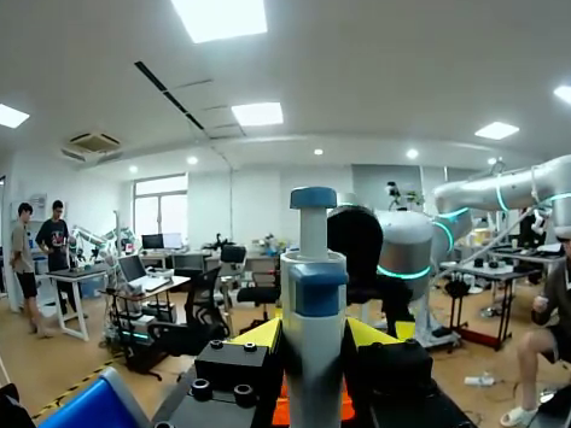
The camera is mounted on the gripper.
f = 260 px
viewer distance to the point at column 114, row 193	517.8cm
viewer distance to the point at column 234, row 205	538.0cm
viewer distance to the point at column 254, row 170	544.5cm
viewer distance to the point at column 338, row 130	381.0cm
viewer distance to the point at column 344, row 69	214.7cm
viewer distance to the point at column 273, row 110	297.4cm
